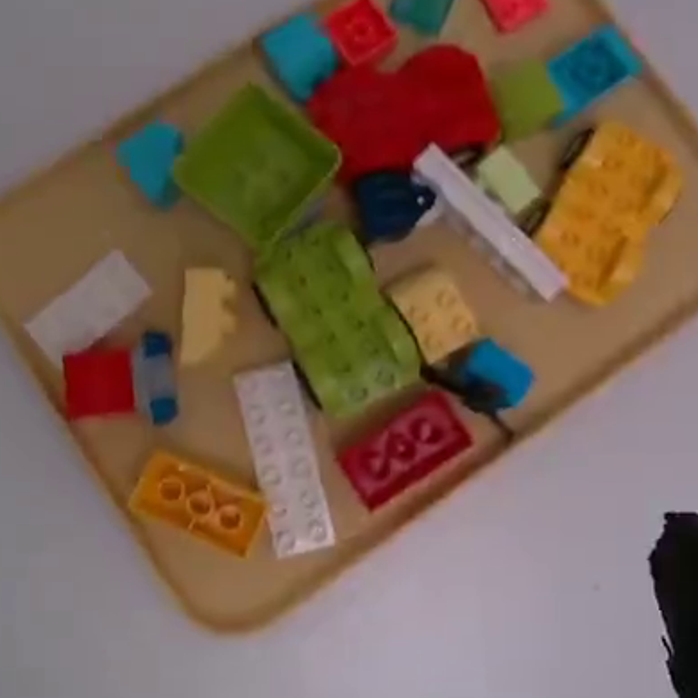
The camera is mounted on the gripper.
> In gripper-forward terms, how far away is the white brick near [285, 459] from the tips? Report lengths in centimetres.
around 21.9 cm
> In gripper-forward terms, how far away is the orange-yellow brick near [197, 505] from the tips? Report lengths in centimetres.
around 19.9 cm
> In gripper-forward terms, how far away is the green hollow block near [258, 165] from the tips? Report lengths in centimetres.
around 28.2 cm
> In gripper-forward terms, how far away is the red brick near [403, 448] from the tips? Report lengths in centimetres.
around 21.7 cm
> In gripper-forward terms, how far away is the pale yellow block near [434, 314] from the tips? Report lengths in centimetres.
around 25.4 cm
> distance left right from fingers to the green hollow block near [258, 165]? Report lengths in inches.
1.2 in left
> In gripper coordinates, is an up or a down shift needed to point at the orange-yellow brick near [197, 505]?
down
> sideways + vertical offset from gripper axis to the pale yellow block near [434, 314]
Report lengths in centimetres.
6.0 cm right, 9.3 cm down
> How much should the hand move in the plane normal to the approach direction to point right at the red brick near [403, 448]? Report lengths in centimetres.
4.3 cm right, 15.1 cm down
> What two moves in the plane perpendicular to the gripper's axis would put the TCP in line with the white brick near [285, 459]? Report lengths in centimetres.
1.7 cm left, 15.9 cm down
